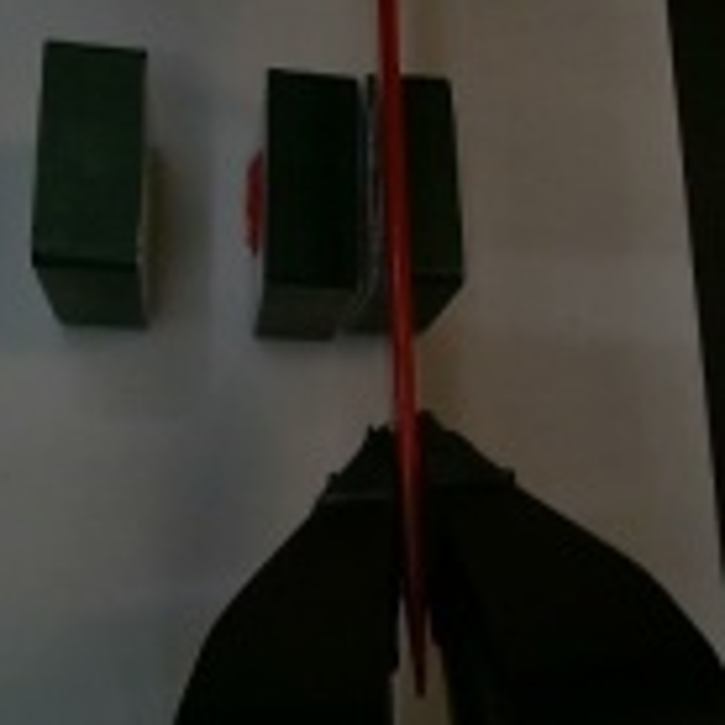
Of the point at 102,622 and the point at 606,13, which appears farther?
the point at 606,13

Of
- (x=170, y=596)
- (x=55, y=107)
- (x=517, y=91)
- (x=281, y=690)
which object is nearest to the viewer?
(x=281, y=690)

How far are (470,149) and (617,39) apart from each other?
0.05m

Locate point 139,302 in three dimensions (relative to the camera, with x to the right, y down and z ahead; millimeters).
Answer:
(-42, -9, 154)

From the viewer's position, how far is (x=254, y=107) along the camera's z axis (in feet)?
0.61

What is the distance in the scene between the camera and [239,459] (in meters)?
0.17

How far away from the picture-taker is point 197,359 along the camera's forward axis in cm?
17.4

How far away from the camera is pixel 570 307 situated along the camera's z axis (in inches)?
7.43

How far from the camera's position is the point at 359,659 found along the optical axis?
80 millimetres

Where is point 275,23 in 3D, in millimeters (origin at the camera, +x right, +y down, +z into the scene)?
(-20, -59, 190)

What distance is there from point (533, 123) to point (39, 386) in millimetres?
121

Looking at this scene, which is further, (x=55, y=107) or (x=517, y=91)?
(x=517, y=91)

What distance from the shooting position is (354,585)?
0.302 feet

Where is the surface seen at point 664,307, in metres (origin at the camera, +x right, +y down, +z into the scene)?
(0.073, -0.010, 0.192)

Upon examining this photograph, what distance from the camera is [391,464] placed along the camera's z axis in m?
0.12

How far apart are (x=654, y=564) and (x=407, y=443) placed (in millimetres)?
90

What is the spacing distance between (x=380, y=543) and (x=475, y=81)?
119 mm

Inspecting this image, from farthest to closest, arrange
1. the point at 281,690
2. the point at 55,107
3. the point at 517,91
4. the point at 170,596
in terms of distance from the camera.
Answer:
the point at 517,91 > the point at 170,596 > the point at 55,107 > the point at 281,690

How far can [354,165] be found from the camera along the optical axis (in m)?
0.15

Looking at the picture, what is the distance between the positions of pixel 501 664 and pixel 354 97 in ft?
0.32

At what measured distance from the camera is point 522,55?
198mm

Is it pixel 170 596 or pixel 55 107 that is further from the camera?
pixel 170 596
